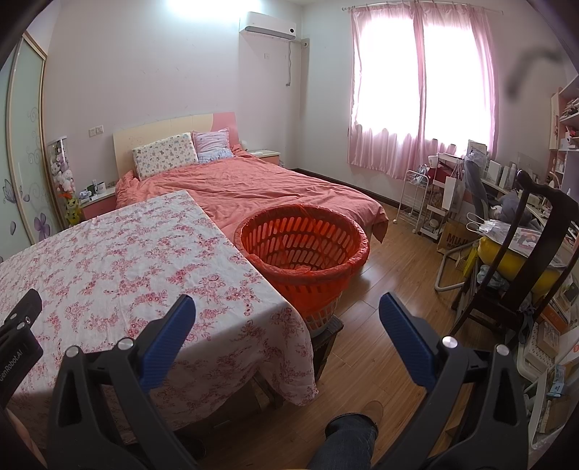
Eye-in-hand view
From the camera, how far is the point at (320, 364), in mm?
690
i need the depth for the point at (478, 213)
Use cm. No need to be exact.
94
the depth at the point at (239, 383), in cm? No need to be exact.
30
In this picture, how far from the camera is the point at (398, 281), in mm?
1369
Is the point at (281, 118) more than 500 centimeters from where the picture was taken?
no
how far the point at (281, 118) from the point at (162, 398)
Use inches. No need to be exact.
134
